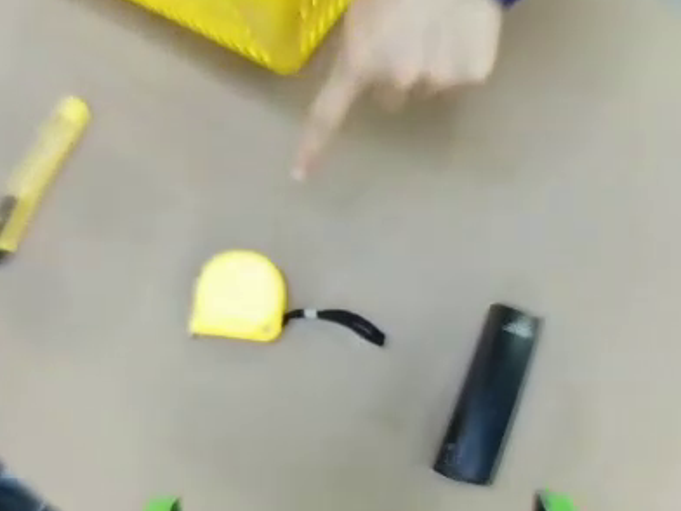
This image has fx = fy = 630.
### What's the depth to the spot at pixel (x=157, y=315)? (in centimetres) No need to be exact. Use a full sentence.
From the lens, the spot at pixel (x=157, y=315) is about 43 centimeters away.

### How much distance lies between the spot at pixel (x=421, y=480) and the spot at pixel (x=370, y=200), point to point? (in centimetres) No need to be exact. Use a full sentence.
The straight-line distance between the spot at pixel (x=421, y=480) and the spot at pixel (x=370, y=200) is 19 centimeters.

### Could you estimate how far the spot at pixel (x=421, y=480) is from the camera? (in centimetres) No need to be exact. Use a full sentence.
In camera coordinates, the spot at pixel (x=421, y=480) has a depth of 40 centimeters.

### Estimate the camera's range to the spot at pixel (x=674, y=329). (in centimetres) No need to be exact. Use a full sentence.
The camera sees the spot at pixel (x=674, y=329) at a depth of 41 centimeters.

### Please report the distance between the lens and the spot at pixel (x=157, y=218). (in centimetres) No need to be exact. Use a full sentence.
The range from the camera to the spot at pixel (x=157, y=218) is 44 centimeters.

